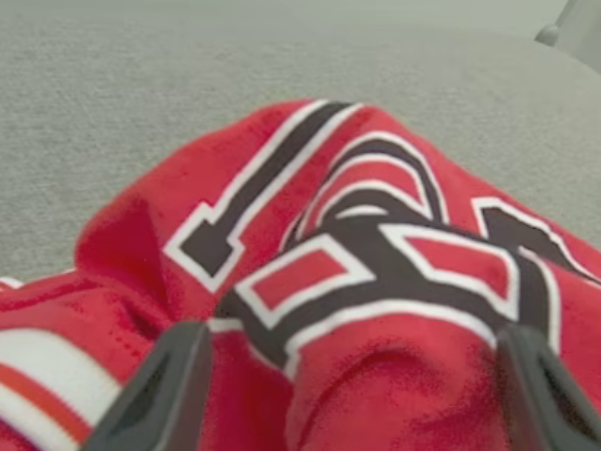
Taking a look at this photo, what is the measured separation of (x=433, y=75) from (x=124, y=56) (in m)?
0.19

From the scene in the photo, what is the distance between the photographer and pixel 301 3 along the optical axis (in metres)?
0.81

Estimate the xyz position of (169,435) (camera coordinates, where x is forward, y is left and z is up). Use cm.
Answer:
(8.2, 1.5, -2.5)

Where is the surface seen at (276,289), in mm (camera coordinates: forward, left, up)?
(104, 3, -9)

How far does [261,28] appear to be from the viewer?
41.9 centimetres

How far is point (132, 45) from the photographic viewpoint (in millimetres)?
352

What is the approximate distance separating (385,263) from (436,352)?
0.01 m

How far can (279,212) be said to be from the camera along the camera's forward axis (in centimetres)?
13.1

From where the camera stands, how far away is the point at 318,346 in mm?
97

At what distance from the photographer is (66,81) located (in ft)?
0.99

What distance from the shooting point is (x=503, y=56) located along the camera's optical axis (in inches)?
20.70

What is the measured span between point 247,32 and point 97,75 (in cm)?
11.8

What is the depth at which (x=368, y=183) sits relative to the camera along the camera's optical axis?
11.8 centimetres

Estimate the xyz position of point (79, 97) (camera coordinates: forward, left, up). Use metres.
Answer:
(0.295, 0.088, 0.051)

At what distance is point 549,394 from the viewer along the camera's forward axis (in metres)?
0.09

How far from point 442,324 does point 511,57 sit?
0.47 m
